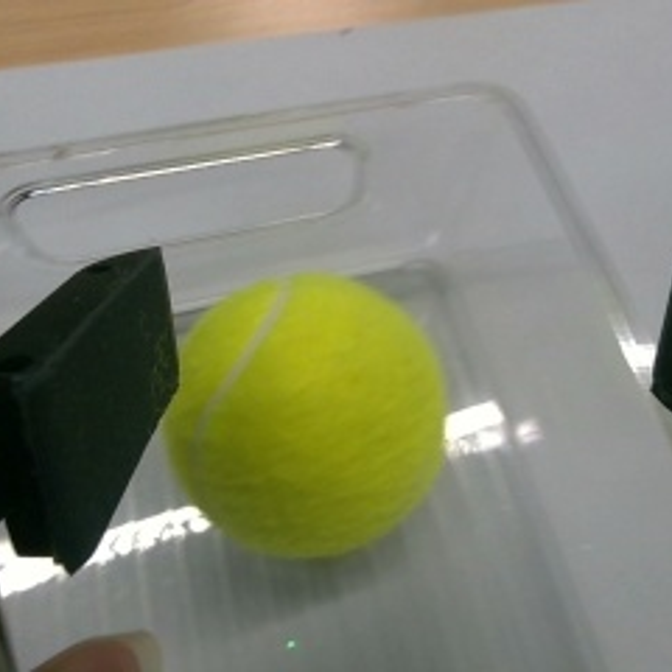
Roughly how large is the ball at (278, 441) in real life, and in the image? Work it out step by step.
Physical span ≈ 6.2 cm
Edges: (206, 514), (406, 314)
Span in the image = √((406 - 206)² + (514 - 314)²) = 283 px
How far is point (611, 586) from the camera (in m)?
0.172
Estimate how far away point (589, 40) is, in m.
0.275
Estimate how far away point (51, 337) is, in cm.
7.2
